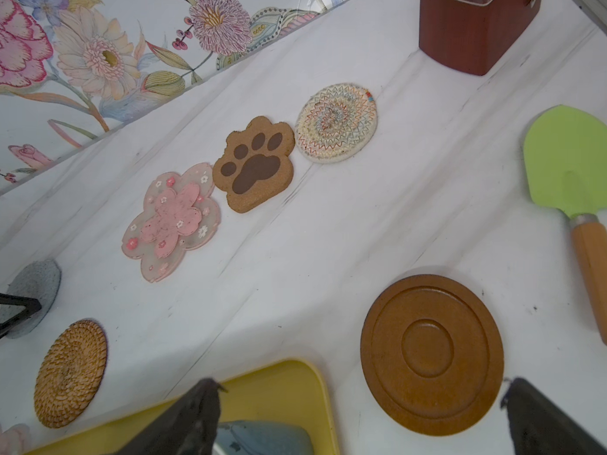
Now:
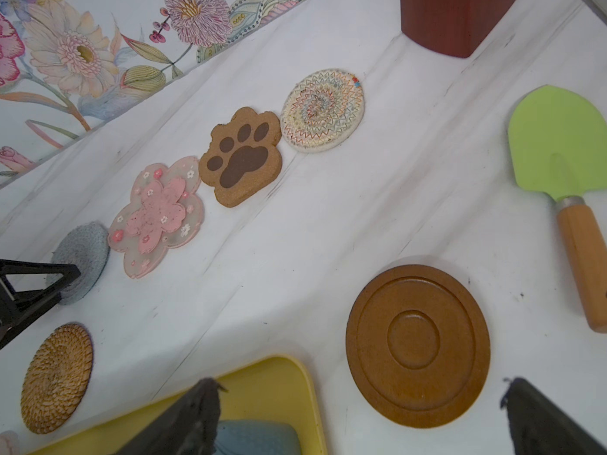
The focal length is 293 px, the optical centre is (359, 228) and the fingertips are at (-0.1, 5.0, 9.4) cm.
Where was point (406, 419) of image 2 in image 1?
[419, 426]
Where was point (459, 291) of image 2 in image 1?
[473, 302]
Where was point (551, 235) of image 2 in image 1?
[564, 251]
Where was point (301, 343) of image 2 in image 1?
[315, 347]
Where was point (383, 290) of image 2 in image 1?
[397, 299]
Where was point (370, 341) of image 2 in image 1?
[384, 347]
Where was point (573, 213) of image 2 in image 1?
[587, 230]
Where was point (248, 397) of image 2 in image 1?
[262, 399]
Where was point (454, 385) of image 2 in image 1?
[467, 394]
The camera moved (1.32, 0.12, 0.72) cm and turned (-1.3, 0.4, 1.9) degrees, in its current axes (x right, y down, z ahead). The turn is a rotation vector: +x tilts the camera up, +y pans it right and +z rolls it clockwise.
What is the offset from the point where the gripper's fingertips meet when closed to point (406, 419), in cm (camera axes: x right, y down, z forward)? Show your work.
In image 1: (419, 426)
Lens distortion: small
With the camera's turn undone = (419, 426) rotated by (1.3, -0.4, -1.9) degrees = (422, 414)
Parallax in x = 422 - 406 = 16 px
Pixels from centre = 422 - 359 = 63 px
Depth = (focal length * move right - pixels from centre * move ahead) / parallax = (293 * 1.32 - 63 * 0.72) / 16 = (386.76 - 45.36) / 16 = 341.4 / 16 = 21.3 cm
Right of the camera: about 3.5 cm
Down from the camera: about 13.0 cm
Offset = (right, down, depth) - fingertips = (3.5, 13.0, 21.3) - (-0.1, 5.0, 9.4) = (3.6, 8.0, 11.9) cm
If I closed now, would that point be between the fingertips? no
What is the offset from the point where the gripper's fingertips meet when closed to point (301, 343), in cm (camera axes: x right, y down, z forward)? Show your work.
In image 1: (315, 347)
Lens distortion: small
With the camera's turn undone = (315, 347) rotated by (1.3, -0.4, -1.9) degrees = (317, 341)
Parallax in x = 317 - 301 = 16 px
Pixels from centre = 317 - 359 = -42 px
Depth = (focal length * move right - pixels from centre * move ahead) / parallax = (293 * 1.32 - (-42) * 0.72) / 16 = (386.76 - (-30.24)) / 16 = 417 / 16 = 26.1 cm
Right of the camera: about -5.2 cm
Down from the camera: about 9.6 cm
Offset = (right, down, depth) - fingertips = (-5.2, 9.6, 26.1) - (-0.1, 5.0, 9.4) = (-5.1, 4.6, 16.7) cm
If I closed now, would that point be between the fingertips? no
